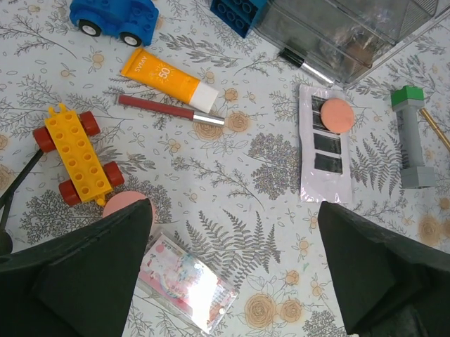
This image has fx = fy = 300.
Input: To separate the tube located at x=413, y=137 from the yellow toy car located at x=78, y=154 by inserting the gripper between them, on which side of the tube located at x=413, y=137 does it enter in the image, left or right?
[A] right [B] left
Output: [B]
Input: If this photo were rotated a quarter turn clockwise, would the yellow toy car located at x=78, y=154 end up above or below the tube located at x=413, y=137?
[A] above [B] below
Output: [A]
